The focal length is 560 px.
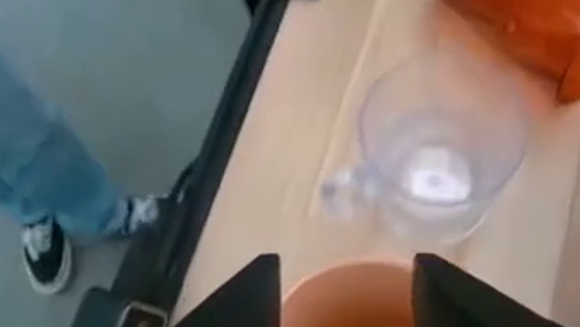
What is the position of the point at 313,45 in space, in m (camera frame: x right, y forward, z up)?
(0.016, 0.366, 0.077)

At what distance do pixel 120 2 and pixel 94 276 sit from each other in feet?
2.487

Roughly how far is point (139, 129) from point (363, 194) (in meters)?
1.128

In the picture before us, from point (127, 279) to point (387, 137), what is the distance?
16.7 cm

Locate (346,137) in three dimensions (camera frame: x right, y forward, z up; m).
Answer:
(0.034, 0.338, 0.015)

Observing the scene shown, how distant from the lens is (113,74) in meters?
1.449

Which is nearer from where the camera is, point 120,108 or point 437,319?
point 437,319

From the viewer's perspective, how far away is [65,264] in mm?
1175

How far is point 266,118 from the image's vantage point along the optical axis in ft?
1.159

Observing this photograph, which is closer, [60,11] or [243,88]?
[243,88]

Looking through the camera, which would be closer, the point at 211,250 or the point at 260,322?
the point at 260,322

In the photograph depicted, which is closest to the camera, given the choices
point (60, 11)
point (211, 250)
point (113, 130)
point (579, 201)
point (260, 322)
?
point (260, 322)

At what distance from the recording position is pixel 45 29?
5.091 ft

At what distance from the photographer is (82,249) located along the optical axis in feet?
4.052

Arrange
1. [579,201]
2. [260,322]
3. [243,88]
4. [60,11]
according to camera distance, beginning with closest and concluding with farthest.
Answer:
[260,322] → [579,201] → [243,88] → [60,11]

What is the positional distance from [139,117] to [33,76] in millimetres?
357

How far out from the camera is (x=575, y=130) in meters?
0.310

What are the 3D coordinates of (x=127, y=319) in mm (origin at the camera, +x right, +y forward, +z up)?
(-79, 272, -76)

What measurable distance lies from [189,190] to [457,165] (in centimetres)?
16.1

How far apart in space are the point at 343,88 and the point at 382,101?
0.026 meters

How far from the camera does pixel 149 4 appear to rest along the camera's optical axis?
151.1cm

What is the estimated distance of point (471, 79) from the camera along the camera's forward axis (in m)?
0.334

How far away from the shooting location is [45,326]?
1184 mm
